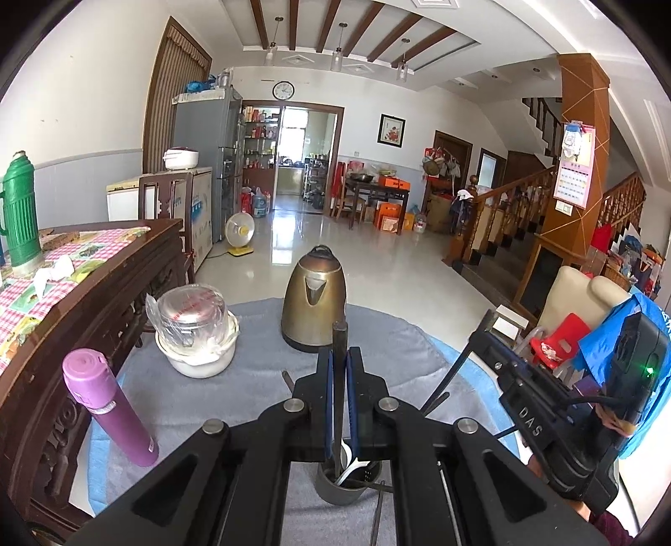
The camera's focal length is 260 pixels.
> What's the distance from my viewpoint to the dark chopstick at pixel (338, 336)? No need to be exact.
13 centimetres
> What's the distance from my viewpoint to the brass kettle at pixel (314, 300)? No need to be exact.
54 centimetres
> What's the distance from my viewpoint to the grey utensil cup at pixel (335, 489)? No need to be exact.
25 centimetres
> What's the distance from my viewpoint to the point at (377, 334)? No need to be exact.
69 centimetres
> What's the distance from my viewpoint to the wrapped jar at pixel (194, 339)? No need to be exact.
41 centimetres
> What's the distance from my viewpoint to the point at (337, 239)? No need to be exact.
337 centimetres
